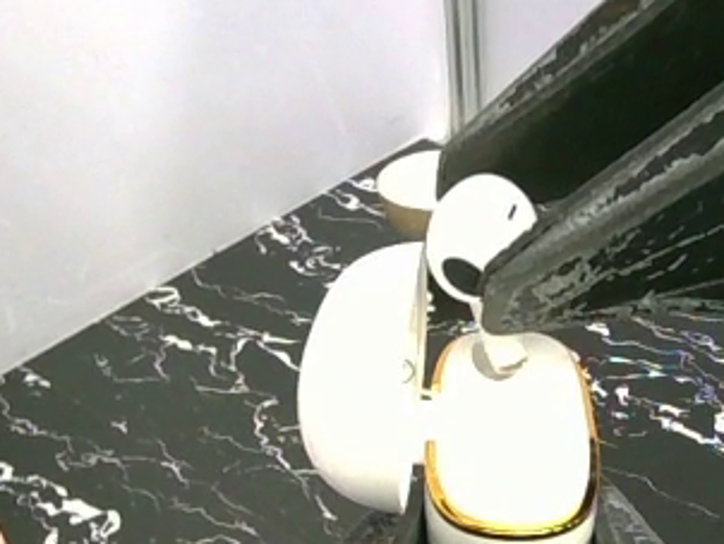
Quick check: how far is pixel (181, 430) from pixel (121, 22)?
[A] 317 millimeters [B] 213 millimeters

A

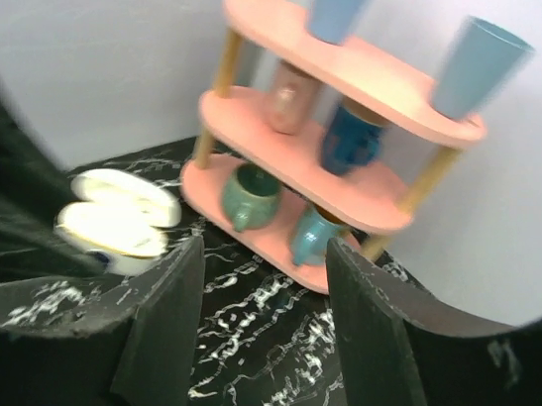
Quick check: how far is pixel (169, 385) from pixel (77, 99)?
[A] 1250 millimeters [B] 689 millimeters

B

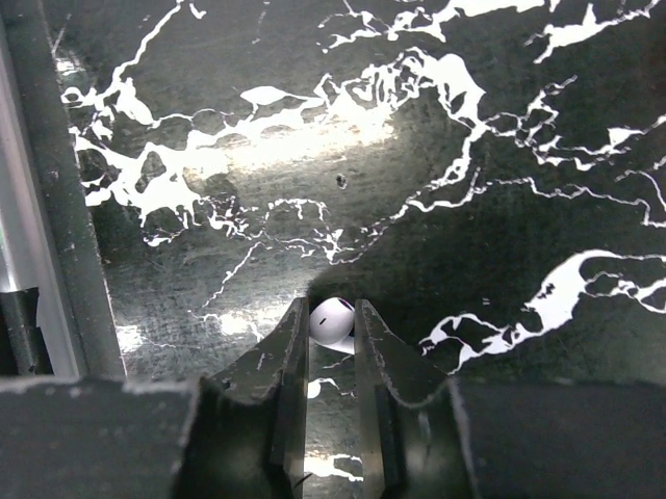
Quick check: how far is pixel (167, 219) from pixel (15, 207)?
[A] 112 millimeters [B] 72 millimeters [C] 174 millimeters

B

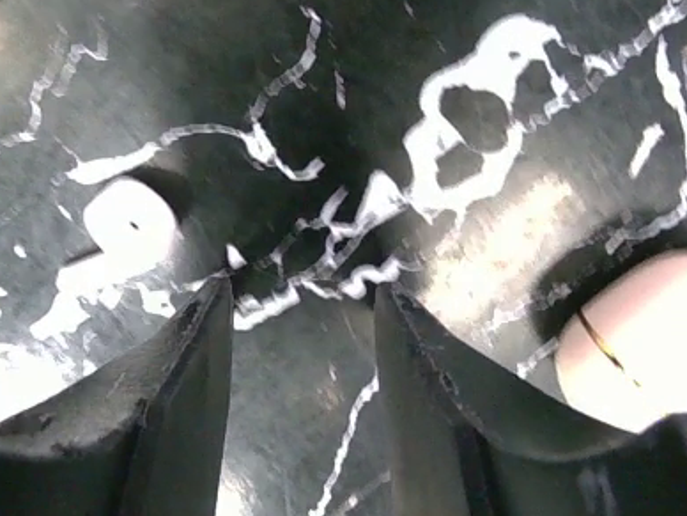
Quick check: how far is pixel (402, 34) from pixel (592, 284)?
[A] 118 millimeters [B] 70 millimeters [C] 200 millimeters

B

